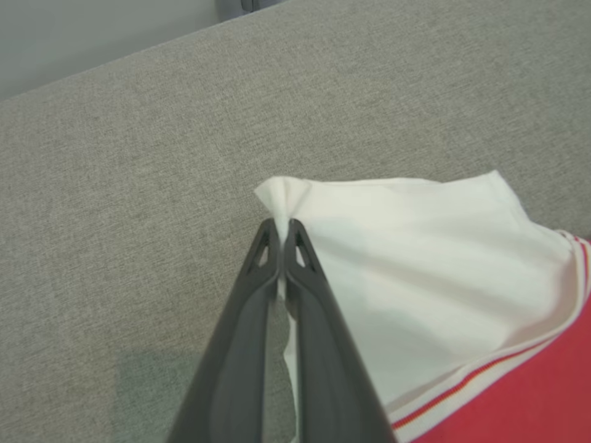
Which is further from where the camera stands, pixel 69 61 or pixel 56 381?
pixel 69 61

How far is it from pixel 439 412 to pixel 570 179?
144 mm

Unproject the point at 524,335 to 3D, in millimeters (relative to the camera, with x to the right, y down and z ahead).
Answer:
(102, 50, 139)

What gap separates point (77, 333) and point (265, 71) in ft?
0.581

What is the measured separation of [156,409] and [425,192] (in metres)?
0.158

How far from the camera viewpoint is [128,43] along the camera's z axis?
448 mm

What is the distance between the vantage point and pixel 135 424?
132 mm

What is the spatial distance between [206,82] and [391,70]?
113 mm

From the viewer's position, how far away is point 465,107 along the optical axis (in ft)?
0.582

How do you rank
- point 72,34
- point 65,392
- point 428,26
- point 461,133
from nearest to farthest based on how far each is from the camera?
1. point 65,392
2. point 461,133
3. point 428,26
4. point 72,34

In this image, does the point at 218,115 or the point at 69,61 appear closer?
the point at 218,115

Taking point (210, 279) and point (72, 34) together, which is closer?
point (210, 279)

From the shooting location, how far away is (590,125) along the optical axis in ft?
0.590

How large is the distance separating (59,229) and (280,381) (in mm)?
138

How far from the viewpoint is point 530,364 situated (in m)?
0.137

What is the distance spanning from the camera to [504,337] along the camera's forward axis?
138mm

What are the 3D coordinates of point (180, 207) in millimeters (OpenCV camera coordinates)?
(-61, -8, 154)

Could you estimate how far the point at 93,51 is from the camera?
43.4 cm

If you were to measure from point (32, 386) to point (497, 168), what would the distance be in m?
0.262

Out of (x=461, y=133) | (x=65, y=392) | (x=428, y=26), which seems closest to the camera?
(x=65, y=392)

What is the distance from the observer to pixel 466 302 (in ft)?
0.448

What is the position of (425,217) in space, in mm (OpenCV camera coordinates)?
(57, -2, 137)

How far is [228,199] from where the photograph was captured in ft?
0.513
